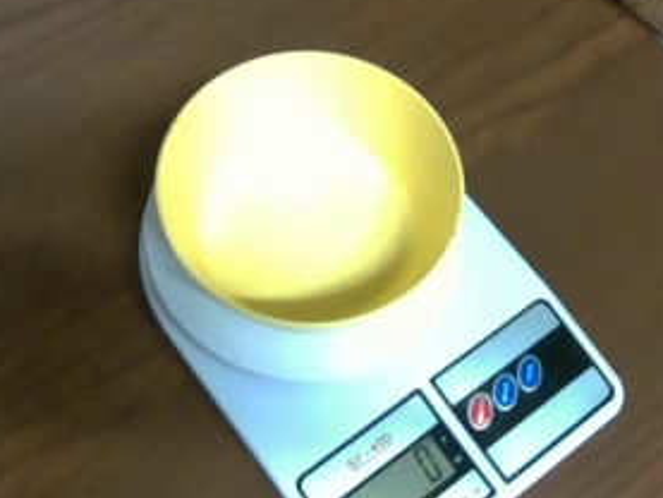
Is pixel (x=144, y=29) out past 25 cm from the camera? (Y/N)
Y
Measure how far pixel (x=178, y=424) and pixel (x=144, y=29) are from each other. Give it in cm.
I get 22.0 cm.
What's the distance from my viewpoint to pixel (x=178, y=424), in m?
The camera is 0.343 m from pixel (x=178, y=424).
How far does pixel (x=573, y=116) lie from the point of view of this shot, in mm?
425 mm from the camera.
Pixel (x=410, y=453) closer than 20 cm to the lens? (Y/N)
N
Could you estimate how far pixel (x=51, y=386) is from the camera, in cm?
Looks like 34.8 cm.
